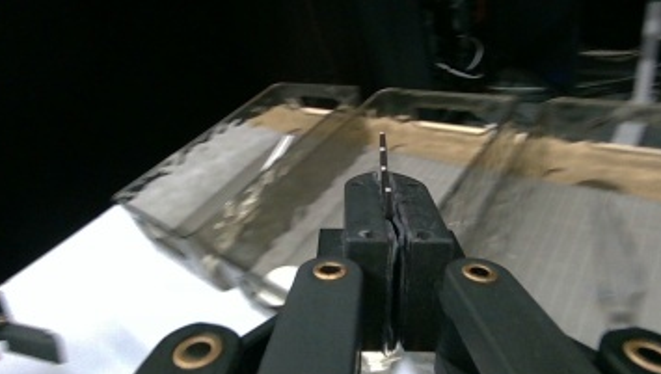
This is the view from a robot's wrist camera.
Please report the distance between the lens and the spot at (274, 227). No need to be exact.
40 centimetres.
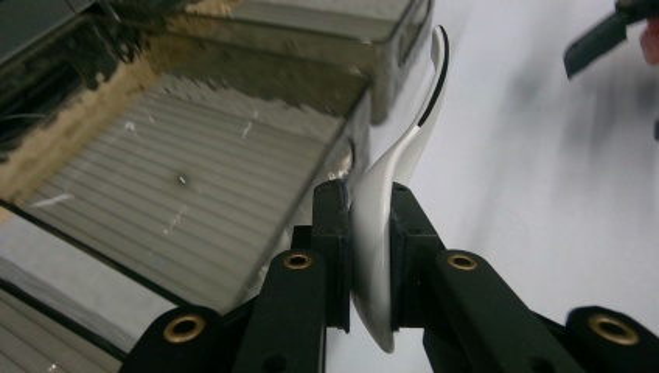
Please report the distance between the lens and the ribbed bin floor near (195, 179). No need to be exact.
26 centimetres.
